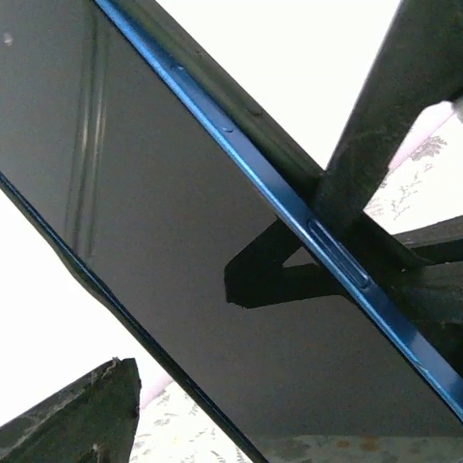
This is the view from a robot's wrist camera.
**How far apart are the jaw tips and the black glossy phone in centimeters?**
approximately 5.3 cm

